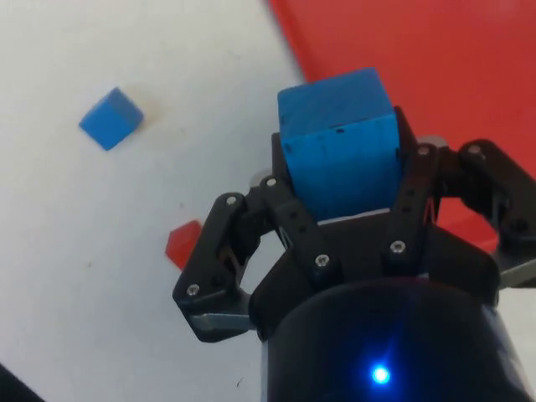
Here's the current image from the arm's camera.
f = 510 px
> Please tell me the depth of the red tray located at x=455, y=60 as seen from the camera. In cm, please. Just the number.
36.5
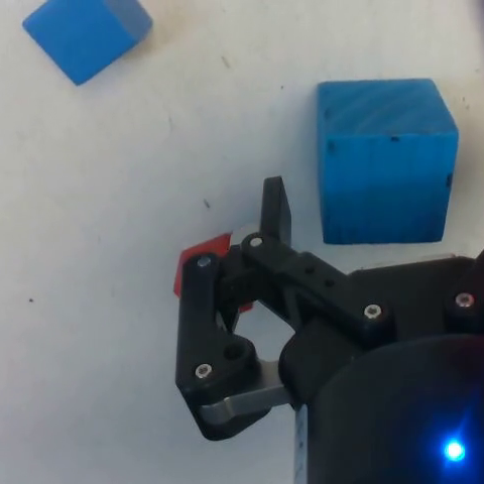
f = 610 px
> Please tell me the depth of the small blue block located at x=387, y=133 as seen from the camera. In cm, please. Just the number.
22.2
